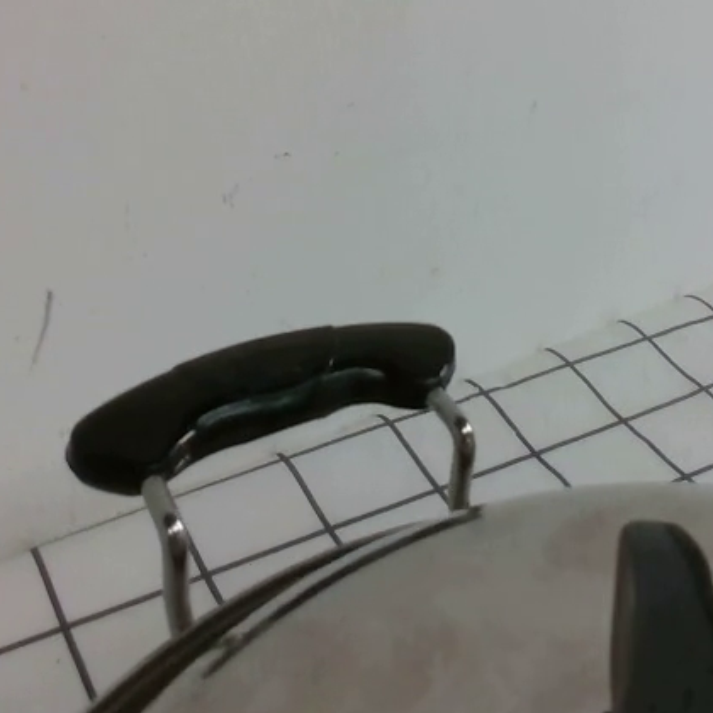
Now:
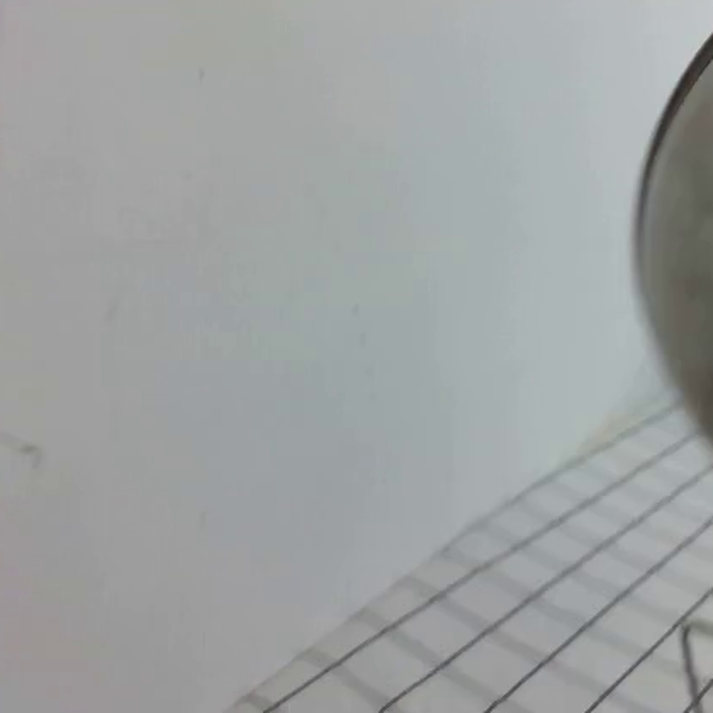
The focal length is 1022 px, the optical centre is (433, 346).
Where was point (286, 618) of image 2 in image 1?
[643, 267]
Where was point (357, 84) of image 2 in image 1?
out of view
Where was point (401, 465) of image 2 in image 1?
out of view
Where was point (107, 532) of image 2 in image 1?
[464, 103]
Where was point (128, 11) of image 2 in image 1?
out of view
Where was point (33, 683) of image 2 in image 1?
[377, 256]
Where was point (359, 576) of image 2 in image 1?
out of view
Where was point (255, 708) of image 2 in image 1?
[598, 352]
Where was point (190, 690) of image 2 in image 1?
[533, 314]
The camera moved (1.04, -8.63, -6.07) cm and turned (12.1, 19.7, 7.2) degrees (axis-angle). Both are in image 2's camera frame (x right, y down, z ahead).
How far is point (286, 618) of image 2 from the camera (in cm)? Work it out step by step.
Same point in image 1: (643, 267)
Lens distortion: small
Without the rotation = (643, 267) rotated by (-12.1, -19.7, -7.2) degrees = (290, 482)
Disparity in y = 482 - 618 = -136 px
Pixels from centre = 482 - 346 = 136 px
Depth = (focal length × move down - pixels from centre × move ahead) / disparity = (1022 × (-8.63) - 136 × (-6.07)) / (-136) = (-8819.86 - (-825.52)) / (-136) = -7994.34 / (-136) = 58.8 cm
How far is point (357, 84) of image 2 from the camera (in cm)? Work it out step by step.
Same point in image 1: out of view, so can't triangulate
Depth ≈ 51.7 cm
